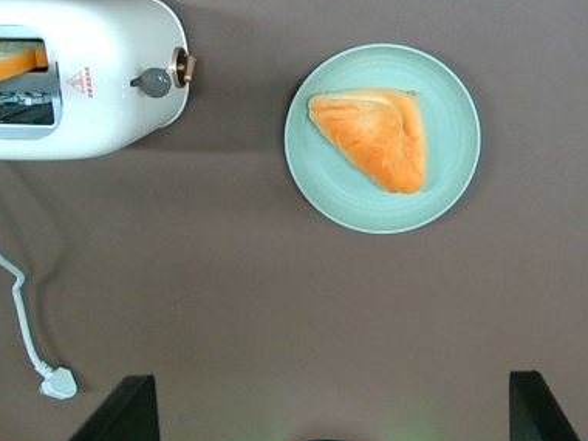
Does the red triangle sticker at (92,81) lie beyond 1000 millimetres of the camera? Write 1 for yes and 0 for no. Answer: 0
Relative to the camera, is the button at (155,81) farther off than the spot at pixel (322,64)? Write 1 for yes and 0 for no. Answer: 0
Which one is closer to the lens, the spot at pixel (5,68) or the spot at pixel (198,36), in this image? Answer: The spot at pixel (5,68).
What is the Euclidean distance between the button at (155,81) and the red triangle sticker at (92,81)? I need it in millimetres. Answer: It comes to 46 millimetres.
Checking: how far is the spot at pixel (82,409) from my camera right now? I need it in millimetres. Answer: It's about 799 millimetres away.
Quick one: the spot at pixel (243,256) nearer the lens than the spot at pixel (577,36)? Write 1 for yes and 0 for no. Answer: 0
